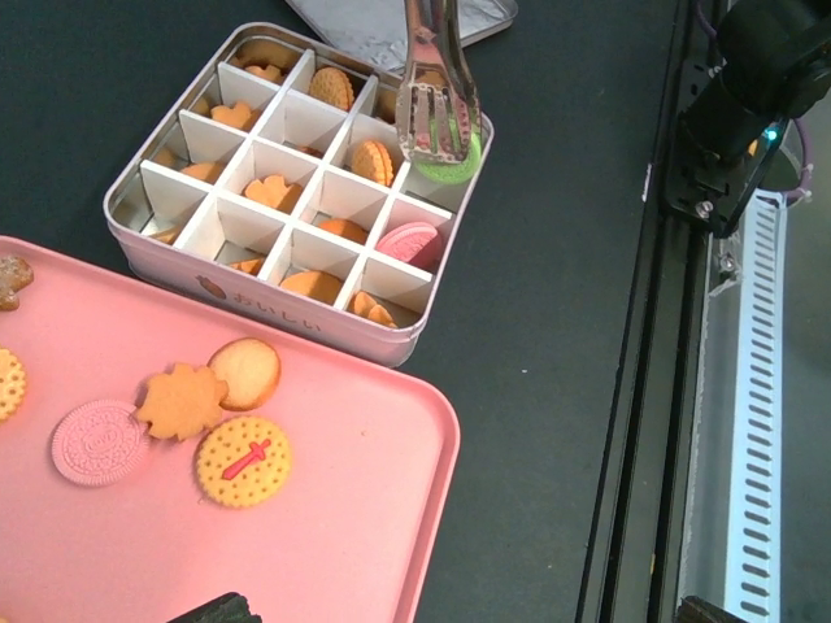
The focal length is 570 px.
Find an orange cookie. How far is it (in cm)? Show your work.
Location: (185, 392)
Edges: (147, 393), (221, 413)
Size in pixels = √((221 − 147)² + (413 − 393)²) = 77 px
Physical size ≈ 3.9 cm
Depth = focal length × physical size / size in pixels = 570 × 3.9 / 77 = 28.9 cm
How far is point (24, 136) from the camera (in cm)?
35.2
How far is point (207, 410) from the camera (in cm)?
29.6
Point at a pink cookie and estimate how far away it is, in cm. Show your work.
Location: (100, 440)
Edges: (78, 407), (119, 479)
Size in pixels = √((119 − 78)² + (479 − 407)²) = 83 px
Physical size ≈ 4.4 cm
Depth = focal length × physical size / size in pixels = 570 × 4.4 / 83 = 30.2 cm
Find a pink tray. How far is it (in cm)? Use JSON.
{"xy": [35, 550], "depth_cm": 26.3}
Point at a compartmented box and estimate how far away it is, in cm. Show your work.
Location: (212, 243)
Edges: (153, 132), (452, 240)
Size in pixels = √((452 − 153)² + (240 − 132)²) = 318 px
Physical size ≈ 18.1 cm
Depth = focal length × physical size / size in pixels = 570 × 18.1 / 318 = 32.4 cm
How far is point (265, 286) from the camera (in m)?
0.294
